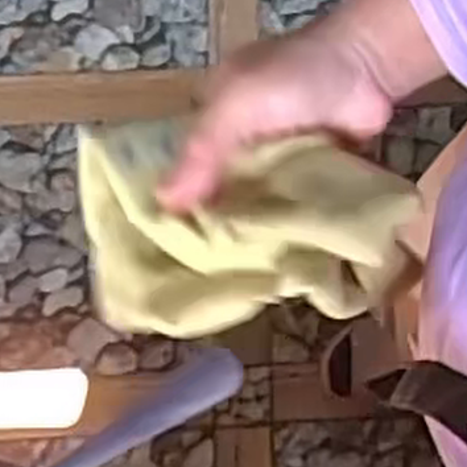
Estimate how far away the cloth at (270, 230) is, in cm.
38.5
